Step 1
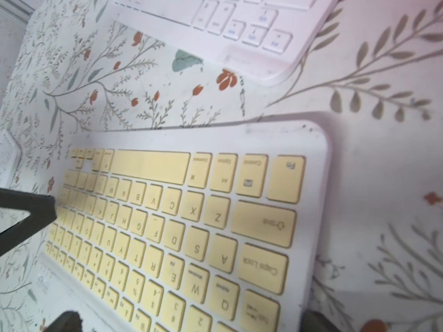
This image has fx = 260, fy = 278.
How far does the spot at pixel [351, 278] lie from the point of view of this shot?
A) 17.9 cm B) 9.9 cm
B

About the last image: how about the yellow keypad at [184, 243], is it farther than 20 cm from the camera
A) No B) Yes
A

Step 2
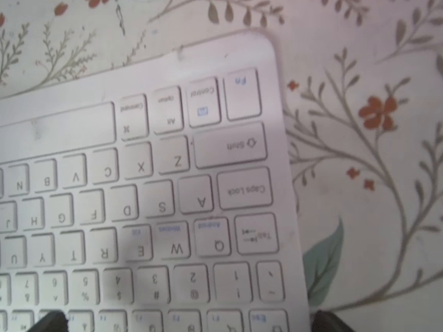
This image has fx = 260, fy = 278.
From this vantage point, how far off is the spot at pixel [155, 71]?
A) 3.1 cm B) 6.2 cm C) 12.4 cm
C

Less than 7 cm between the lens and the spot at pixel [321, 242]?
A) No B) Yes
A

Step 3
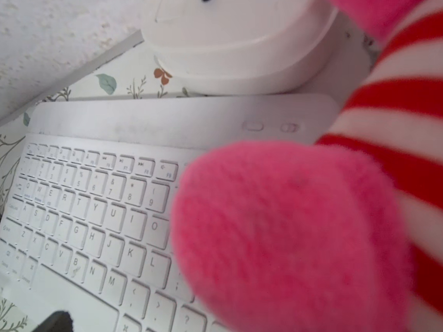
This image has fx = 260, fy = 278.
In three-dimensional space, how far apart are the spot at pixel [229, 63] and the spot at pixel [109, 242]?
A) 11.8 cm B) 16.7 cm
A

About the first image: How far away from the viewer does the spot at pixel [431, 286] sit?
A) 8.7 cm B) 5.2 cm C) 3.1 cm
A

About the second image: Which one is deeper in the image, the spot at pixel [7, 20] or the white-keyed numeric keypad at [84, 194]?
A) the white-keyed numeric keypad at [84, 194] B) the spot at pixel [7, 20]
B

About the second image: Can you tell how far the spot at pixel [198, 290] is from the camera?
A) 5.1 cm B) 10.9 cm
B

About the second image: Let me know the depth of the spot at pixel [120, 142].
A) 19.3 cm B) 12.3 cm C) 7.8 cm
B

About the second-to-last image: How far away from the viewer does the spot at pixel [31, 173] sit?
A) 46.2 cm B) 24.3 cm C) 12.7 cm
C

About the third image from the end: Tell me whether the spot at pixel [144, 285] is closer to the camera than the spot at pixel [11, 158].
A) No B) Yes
B

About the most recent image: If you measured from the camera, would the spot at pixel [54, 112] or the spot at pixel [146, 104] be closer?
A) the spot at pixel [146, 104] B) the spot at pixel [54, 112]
A

